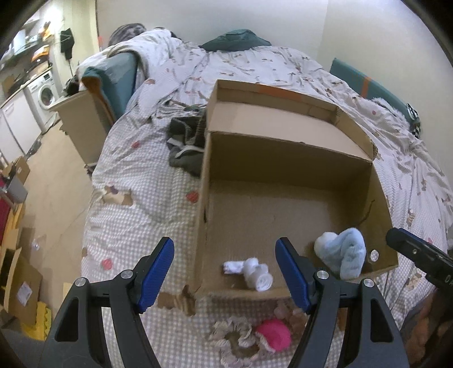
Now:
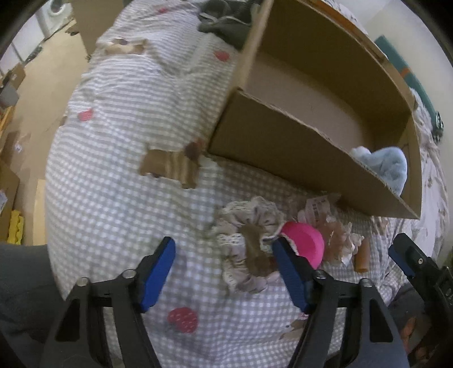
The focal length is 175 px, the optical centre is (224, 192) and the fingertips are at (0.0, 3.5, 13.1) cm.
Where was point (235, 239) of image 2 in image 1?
[221, 342]
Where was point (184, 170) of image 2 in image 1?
[185, 305]
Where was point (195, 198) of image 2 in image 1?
[196, 320]
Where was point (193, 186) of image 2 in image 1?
[193, 313]
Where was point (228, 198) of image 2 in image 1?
[218, 316]
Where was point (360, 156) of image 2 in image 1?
[322, 247]
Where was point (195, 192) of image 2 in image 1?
[195, 317]
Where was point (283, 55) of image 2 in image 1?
[238, 177]
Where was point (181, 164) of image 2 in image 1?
[182, 301]
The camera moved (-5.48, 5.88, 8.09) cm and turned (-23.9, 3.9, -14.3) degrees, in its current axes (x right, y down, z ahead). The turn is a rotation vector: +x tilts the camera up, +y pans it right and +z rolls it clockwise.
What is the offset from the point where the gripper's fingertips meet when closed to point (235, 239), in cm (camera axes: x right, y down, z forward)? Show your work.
Same point in image 1: (221, 342)
Lens distortion: too large to triangulate
Depth by eye ~ 11.3 cm
Right of the camera = (x - centre x) * depth / focal length = (235 - 224) * 11.3 / 175 = 0.7 cm
Down from the camera = (y - centre y) * depth / focal length = (239 - 192) * 11.3 / 175 = 3.0 cm
Offset = (right, down, depth) - fingertips = (0.7, 3.0, 11.3) - (0.0, 3.5, 13.1) = (0.7, -0.5, -1.8) cm
Between the fingers? yes
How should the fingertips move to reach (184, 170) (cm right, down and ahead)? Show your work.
Same point in image 1: (185, 305)
Lens distortion: too large to triangulate
Depth by eye ~ 14.1 cm
Right of the camera = (x - centre x) * depth / focal length = (184 - 224) * 14.1 / 175 = -3.2 cm
Down from the camera = (y - centre y) * depth / focal length = (170 - 192) * 14.1 / 175 = -1.8 cm
Offset = (right, down, depth) - fingertips = (-3.2, -1.8, 14.1) - (0.0, 3.5, 13.1) = (-3.2, -5.3, 1.0) cm
Between the fingers? no
